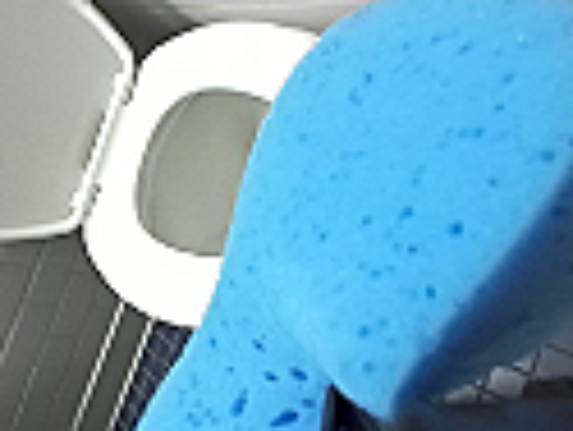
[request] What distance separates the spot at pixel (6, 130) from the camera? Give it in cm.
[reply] 52.7
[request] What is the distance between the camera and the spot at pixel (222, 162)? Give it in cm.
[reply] 63.1
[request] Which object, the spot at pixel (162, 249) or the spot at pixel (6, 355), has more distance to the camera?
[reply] spot at pixel (6, 355)
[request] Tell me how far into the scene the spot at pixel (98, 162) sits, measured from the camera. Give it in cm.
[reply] 58.5
